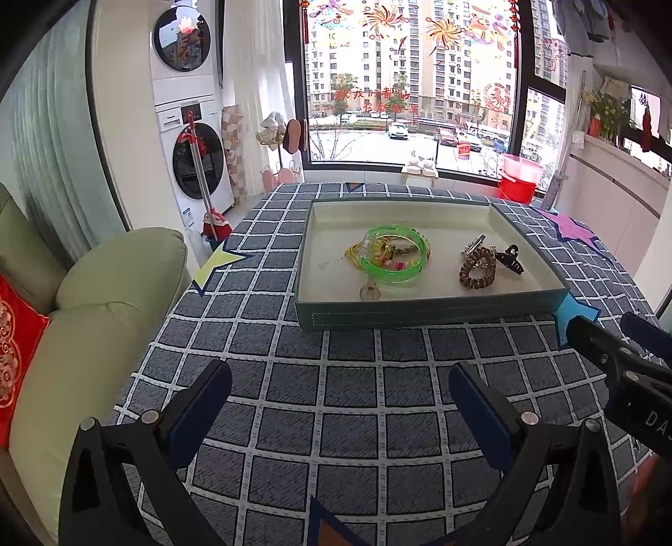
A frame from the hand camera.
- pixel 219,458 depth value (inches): 5
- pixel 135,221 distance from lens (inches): 27
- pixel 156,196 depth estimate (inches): 30
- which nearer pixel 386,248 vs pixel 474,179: pixel 386,248
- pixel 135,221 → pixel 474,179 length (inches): 87
